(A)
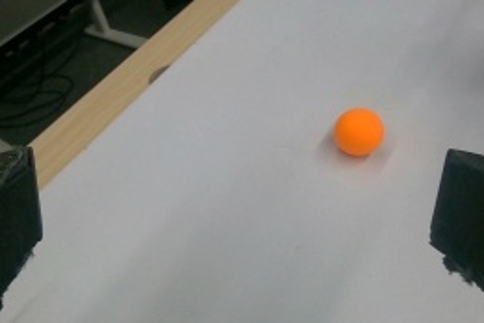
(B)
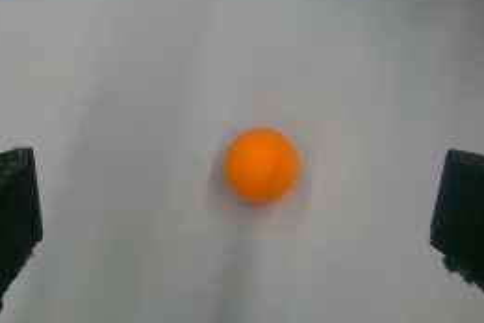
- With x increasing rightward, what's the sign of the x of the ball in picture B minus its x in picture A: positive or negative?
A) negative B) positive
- A
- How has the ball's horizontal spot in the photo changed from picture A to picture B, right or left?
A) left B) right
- A
